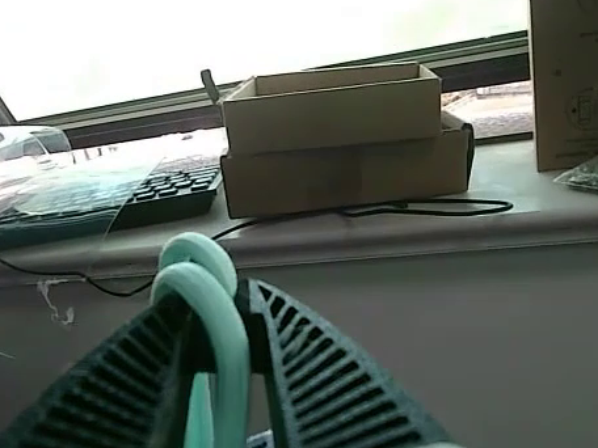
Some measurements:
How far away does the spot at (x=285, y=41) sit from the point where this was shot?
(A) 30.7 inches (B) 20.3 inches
A
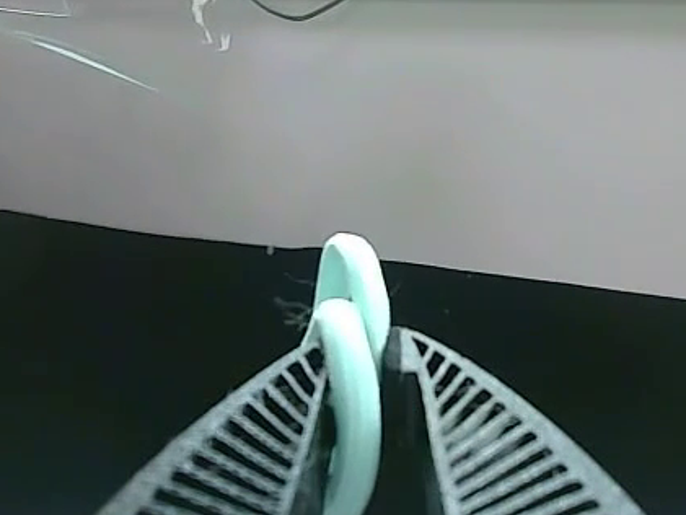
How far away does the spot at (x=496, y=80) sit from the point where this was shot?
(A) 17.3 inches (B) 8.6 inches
A
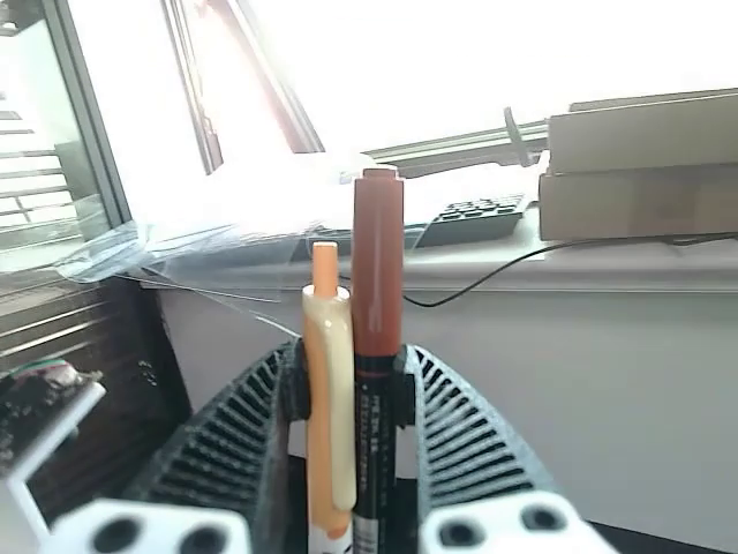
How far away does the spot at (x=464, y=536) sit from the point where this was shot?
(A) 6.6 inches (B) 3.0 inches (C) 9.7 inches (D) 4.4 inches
B
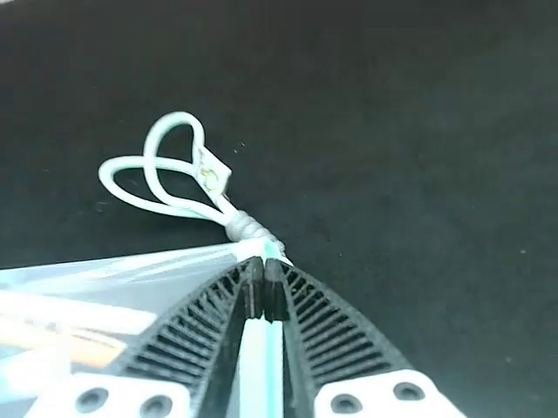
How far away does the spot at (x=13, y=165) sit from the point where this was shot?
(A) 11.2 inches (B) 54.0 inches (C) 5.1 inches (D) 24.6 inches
A
